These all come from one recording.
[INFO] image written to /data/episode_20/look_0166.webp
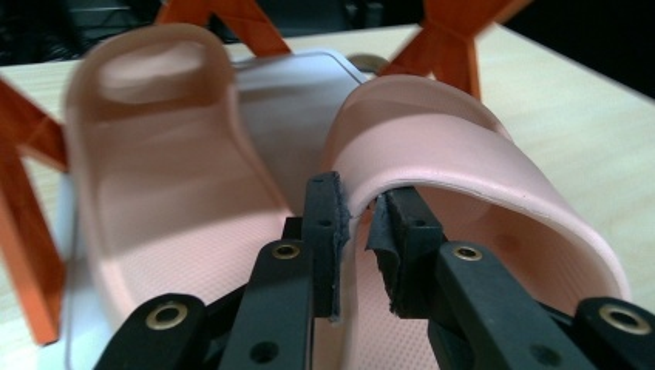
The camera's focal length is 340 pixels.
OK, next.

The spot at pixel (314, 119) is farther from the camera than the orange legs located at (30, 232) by 12.0 cm.
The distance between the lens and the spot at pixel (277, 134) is 24.2 cm.
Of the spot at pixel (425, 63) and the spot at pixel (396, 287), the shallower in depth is the spot at pixel (396, 287).
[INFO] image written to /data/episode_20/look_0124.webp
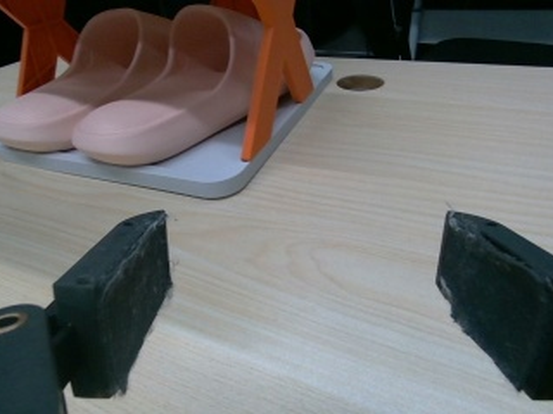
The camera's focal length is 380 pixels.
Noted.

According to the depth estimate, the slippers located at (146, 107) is 26.3 cm from the camera.
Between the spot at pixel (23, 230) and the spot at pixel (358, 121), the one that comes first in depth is the spot at pixel (23, 230).
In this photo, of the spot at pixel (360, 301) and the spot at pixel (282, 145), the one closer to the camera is the spot at pixel (360, 301).
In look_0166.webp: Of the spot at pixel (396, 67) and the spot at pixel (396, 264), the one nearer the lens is the spot at pixel (396, 264).
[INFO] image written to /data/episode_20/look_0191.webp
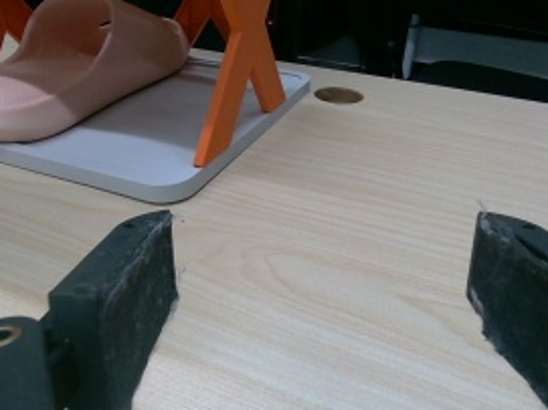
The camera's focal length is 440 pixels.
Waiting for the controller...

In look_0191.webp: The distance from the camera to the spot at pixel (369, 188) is 29.2 cm.
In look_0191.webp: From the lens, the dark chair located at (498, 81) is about 116.3 cm away.
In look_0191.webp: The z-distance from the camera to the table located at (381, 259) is 23.2 cm.
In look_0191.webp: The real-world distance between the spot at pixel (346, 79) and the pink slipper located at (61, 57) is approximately 28.4 cm.
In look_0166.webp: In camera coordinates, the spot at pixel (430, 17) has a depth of 21.3 cm.
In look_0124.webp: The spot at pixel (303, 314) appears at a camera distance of 16.9 cm.
